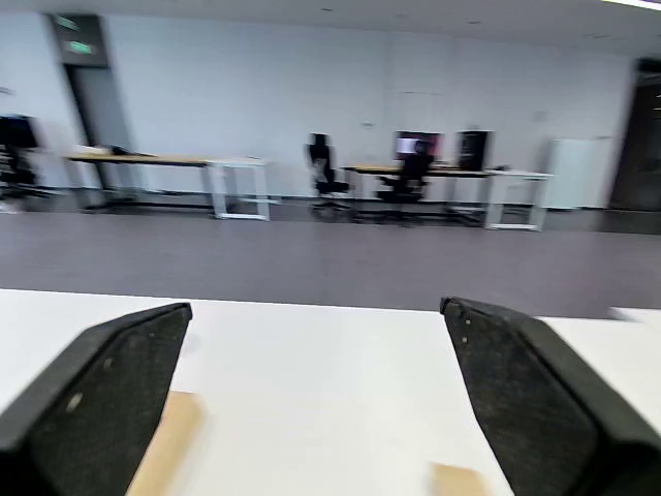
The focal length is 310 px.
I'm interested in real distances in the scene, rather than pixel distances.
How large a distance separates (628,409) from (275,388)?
0.979 feet

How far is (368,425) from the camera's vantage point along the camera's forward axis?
0.285 metres

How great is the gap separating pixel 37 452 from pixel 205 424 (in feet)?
0.849

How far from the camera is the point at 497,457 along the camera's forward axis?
0.072 meters

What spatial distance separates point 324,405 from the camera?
302 mm

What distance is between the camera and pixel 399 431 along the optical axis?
0.916ft

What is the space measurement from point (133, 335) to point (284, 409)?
251 mm

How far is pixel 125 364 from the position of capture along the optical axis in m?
0.068

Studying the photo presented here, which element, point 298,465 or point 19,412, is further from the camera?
point 298,465

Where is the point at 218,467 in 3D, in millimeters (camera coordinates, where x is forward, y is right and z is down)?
(243, -82, 148)

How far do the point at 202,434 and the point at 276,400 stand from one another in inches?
2.70

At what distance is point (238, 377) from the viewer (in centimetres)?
32.6

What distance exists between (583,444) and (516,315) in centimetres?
2.8

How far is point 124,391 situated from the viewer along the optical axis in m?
0.067

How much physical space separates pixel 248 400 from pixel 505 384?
10.80 inches

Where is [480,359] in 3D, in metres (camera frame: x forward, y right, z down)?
(0.079, 0.039, 0.021)

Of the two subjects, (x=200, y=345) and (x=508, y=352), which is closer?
(x=508, y=352)

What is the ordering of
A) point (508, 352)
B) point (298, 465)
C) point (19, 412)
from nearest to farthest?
1. point (19, 412)
2. point (508, 352)
3. point (298, 465)

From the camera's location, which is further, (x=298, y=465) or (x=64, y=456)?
(x=298, y=465)

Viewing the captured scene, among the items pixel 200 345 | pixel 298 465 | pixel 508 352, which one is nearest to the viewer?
pixel 508 352

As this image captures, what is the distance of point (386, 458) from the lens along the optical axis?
0.256 metres

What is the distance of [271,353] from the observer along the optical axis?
1.187ft

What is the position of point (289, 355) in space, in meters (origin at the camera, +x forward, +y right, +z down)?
(0.360, -0.040, 0.092)
